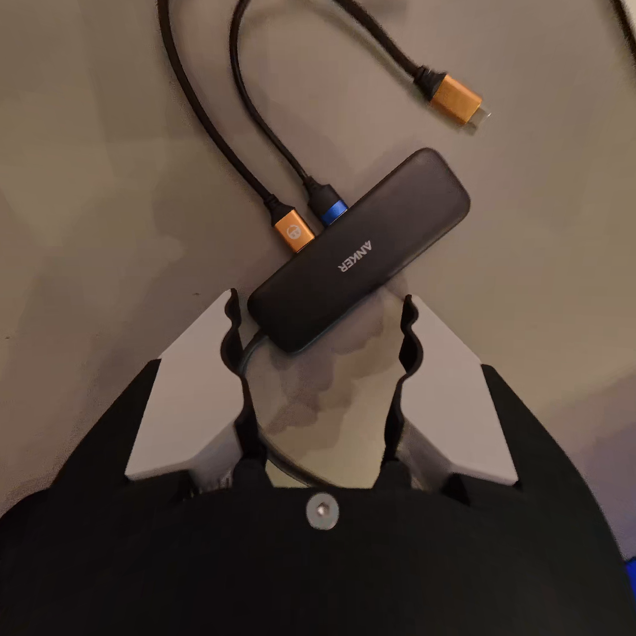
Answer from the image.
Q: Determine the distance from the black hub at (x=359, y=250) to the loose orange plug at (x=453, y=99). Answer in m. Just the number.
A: 0.082
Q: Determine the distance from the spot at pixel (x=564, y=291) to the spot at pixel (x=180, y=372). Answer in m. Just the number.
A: 0.189
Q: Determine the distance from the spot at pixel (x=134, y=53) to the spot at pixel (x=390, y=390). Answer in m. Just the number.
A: 0.215
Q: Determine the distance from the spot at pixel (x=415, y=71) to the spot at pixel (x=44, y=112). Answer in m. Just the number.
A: 0.182
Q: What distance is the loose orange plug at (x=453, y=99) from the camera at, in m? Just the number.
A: 0.131
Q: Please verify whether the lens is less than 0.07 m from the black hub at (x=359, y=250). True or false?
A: false
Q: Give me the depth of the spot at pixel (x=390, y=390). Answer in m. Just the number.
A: 0.161
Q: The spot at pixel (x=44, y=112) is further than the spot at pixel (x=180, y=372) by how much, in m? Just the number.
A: 0.058
